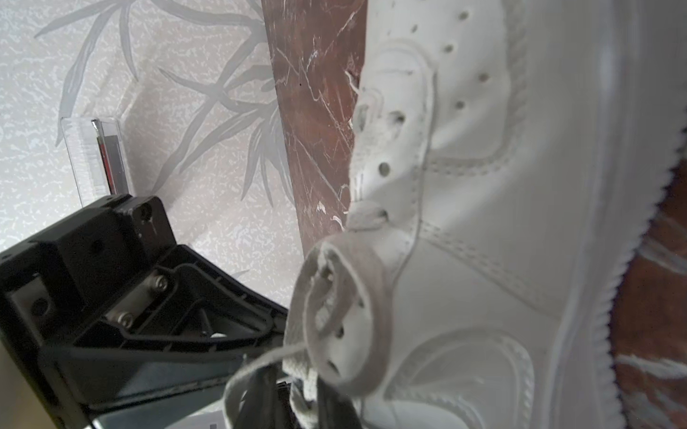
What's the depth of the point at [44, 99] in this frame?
Measured from the camera, the point at [44, 99] is 523 mm away.
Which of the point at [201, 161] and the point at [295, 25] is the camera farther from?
Between the point at [201, 161] and the point at [295, 25], the one lying at greater depth is the point at [201, 161].
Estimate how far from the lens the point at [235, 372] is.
Seen from the camera, the point at [235, 372] lies at a depth of 106 mm.
